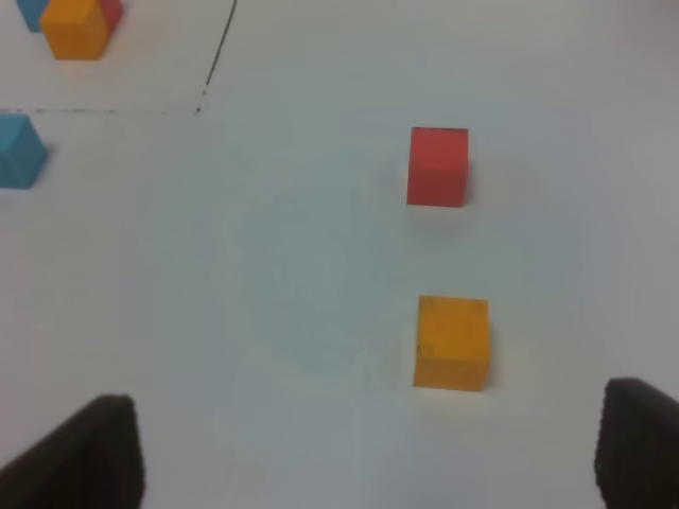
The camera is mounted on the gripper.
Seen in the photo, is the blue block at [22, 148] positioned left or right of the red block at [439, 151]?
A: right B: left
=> B
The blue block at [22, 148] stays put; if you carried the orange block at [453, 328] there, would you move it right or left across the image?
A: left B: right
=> A
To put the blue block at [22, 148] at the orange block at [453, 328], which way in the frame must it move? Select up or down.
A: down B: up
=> A
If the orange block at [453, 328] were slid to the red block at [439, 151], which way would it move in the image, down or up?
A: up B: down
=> A
